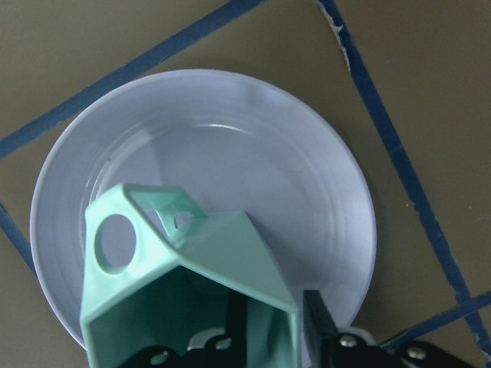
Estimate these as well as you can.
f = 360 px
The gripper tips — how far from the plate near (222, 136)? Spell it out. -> Eleven centimetres.
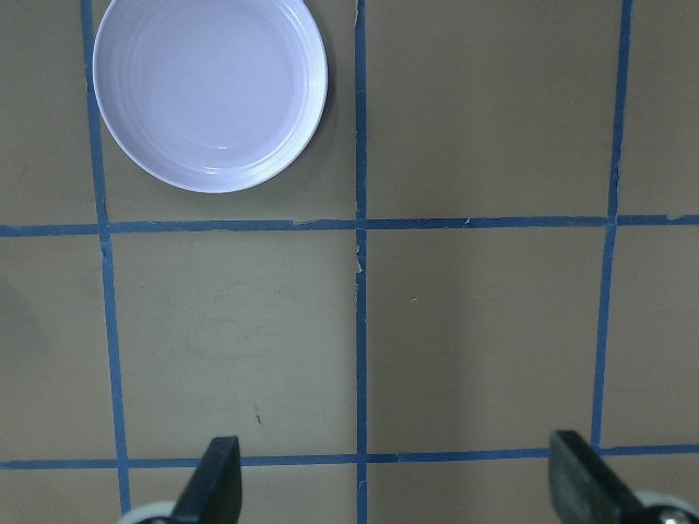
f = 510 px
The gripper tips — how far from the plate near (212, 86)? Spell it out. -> Forty centimetres.
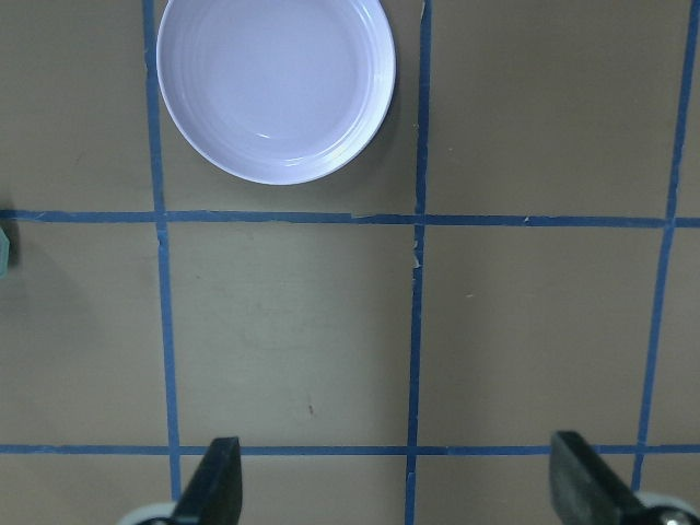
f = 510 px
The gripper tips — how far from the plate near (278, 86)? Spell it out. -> Thirty-seven centimetres.
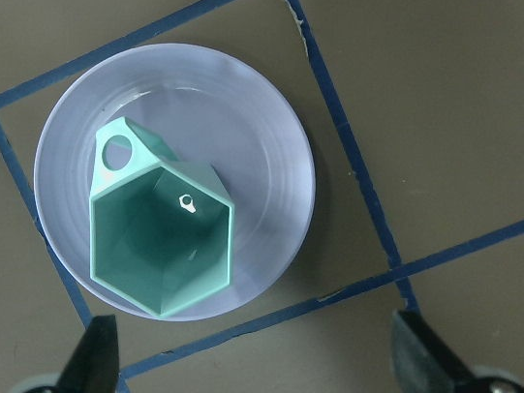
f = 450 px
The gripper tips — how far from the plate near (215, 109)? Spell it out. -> Nineteen centimetres.
